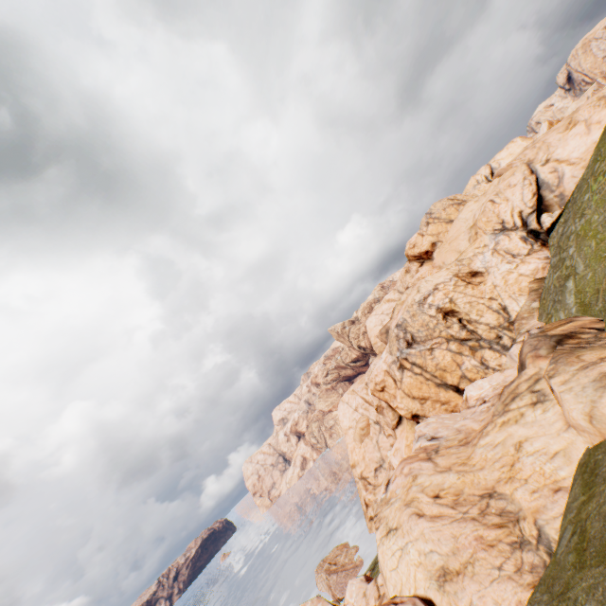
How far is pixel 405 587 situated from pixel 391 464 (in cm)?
3344

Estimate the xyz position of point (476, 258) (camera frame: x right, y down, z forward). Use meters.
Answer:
(22.67, -5.74, 39.53)

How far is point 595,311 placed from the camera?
20.3 m

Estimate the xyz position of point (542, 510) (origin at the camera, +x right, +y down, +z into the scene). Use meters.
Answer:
(10.37, 9.02, 13.15)

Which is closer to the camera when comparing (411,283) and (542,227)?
(542,227)

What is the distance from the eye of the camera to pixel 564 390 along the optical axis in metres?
15.0

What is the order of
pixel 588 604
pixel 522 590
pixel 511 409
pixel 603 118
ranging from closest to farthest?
pixel 588 604
pixel 522 590
pixel 511 409
pixel 603 118

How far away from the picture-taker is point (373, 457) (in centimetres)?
6178

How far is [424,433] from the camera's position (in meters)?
25.6

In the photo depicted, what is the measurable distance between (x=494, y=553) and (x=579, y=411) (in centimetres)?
732

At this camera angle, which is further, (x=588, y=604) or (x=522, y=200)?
(x=522, y=200)

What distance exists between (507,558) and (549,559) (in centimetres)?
172

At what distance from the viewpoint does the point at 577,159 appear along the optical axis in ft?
107

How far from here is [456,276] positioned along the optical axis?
128 feet

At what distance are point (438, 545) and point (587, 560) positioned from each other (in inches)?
263

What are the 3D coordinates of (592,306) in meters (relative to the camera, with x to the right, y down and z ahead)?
(19.71, 0.23, 20.64)

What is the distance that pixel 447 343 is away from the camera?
3666 cm

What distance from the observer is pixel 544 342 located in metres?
20.1

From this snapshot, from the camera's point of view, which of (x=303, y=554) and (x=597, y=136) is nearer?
(x=597, y=136)

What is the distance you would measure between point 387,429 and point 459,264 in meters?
28.7

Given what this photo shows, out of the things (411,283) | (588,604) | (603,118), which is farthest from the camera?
(411,283)

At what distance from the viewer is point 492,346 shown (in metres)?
34.4

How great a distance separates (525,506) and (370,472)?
179 ft
